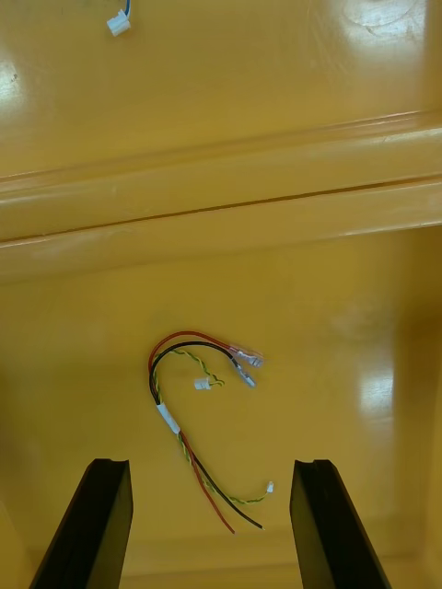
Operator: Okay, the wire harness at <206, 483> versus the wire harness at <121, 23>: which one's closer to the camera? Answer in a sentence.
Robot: I'd say the wire harness at <121, 23>.
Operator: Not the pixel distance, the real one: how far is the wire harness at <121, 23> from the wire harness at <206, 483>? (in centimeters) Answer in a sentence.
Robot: I'd say 26.4 centimeters.
